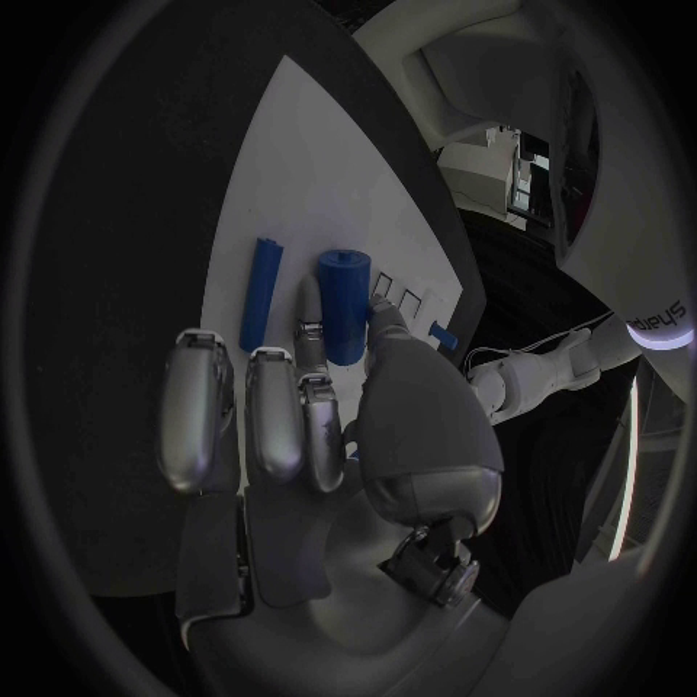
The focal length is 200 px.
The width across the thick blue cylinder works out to 2.9 centimetres.
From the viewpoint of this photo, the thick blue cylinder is 11.6 centimetres away.
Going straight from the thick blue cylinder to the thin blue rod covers 4.9 centimetres.
